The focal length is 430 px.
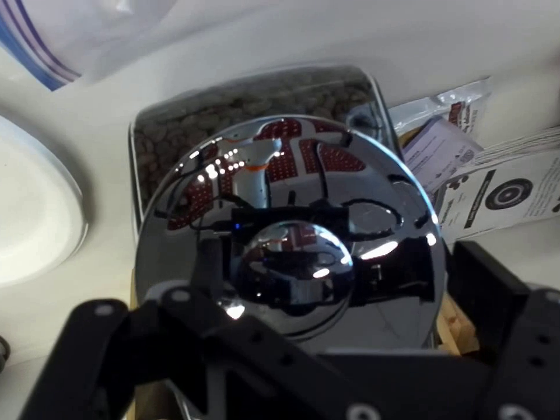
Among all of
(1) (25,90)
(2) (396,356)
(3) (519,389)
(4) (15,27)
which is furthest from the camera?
(1) (25,90)

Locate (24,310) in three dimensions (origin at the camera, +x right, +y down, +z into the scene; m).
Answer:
(-0.274, 0.108, 0.442)

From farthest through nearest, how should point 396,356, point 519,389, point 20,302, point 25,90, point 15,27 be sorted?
point 20,302 > point 25,90 > point 15,27 > point 396,356 > point 519,389

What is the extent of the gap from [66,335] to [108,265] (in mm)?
337

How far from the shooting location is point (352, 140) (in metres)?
0.176

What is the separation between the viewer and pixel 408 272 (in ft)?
0.578

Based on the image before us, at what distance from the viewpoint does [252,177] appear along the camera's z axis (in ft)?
0.576

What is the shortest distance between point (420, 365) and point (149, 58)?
0.233 m

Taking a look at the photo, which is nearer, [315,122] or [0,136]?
[315,122]

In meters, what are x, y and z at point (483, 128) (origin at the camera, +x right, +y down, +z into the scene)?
(0.165, -0.067, 0.361)

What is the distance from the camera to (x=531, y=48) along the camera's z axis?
30.7 cm

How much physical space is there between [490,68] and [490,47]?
18 mm

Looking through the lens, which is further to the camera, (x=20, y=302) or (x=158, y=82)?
(x=20, y=302)

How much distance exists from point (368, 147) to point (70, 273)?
0.345m

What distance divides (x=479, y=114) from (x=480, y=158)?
0.049 meters

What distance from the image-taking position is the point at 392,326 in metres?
0.177

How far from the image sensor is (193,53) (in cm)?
26.0

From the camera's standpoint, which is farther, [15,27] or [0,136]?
[0,136]

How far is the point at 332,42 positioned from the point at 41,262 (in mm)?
302

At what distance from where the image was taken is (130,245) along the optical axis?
392 millimetres

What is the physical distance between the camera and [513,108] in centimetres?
35.0

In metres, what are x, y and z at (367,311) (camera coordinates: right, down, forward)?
(0.035, 0.041, 0.176)

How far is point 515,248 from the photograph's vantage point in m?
0.463
